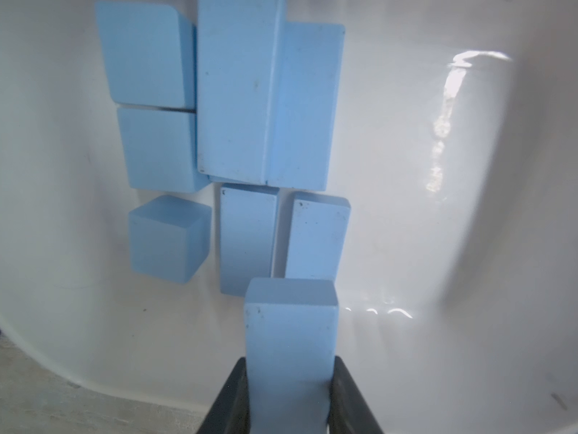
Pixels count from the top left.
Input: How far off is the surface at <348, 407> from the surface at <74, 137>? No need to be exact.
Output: That's roughly 0.16 m.
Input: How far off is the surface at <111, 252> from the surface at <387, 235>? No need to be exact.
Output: That's roughly 0.15 m.
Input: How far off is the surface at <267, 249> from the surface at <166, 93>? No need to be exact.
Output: That's roughly 0.07 m.
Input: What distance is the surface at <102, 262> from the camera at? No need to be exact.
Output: It's 0.13 m away.
